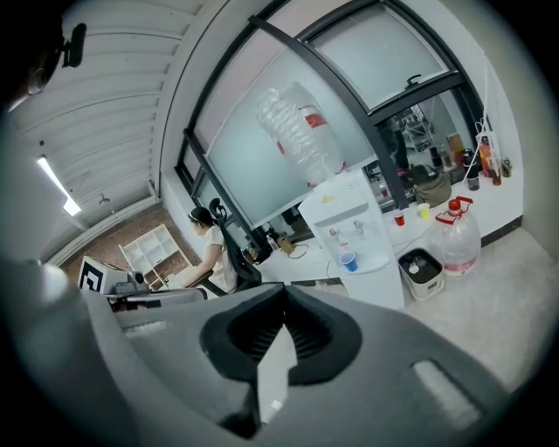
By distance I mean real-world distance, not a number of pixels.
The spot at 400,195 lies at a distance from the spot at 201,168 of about 233.4 centimetres.
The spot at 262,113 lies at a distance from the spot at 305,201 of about 43.0 centimetres.
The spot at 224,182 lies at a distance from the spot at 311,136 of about 156.7 centimetres.
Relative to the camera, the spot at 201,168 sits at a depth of 170.0 centimetres.
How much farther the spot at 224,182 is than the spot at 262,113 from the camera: 124.0 centimetres.
